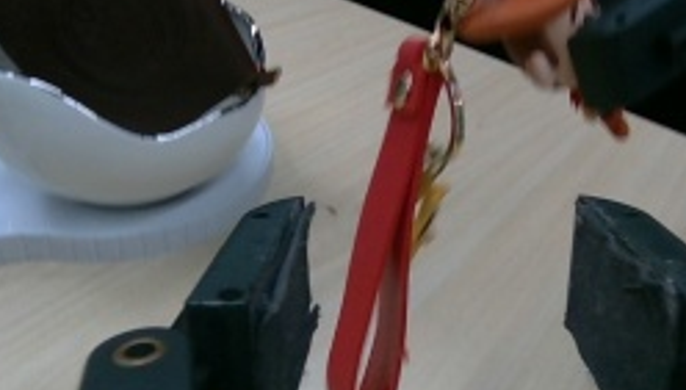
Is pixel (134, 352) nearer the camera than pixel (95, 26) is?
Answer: Yes
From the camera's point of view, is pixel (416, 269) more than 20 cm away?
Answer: Yes
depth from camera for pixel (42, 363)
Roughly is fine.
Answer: Pixel (42, 363) sits about 24 cm away.
